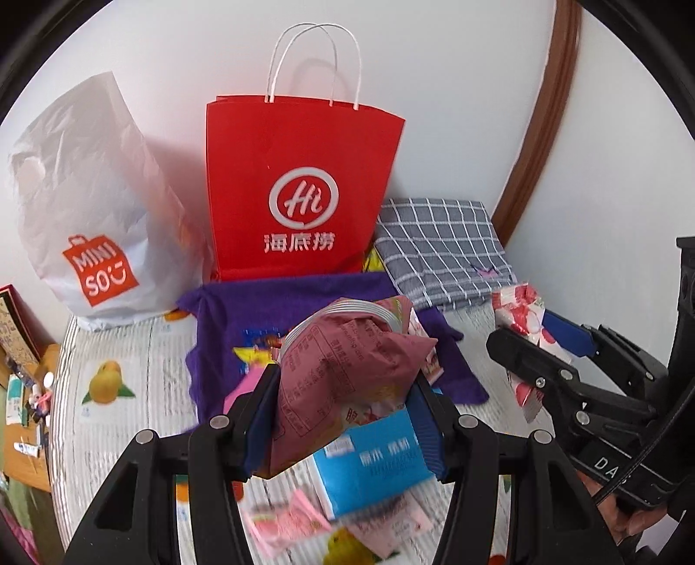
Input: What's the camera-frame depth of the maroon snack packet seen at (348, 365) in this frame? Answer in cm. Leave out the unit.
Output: 9.4
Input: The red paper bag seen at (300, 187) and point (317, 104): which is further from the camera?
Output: red paper bag seen at (300, 187)
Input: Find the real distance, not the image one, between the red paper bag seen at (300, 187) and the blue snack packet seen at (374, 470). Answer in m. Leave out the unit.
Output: 0.303
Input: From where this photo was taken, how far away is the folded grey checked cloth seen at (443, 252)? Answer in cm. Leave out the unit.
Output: 47.1
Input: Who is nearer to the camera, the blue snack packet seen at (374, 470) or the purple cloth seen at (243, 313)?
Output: blue snack packet
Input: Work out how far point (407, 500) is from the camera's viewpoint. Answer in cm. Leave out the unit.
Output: 22.2
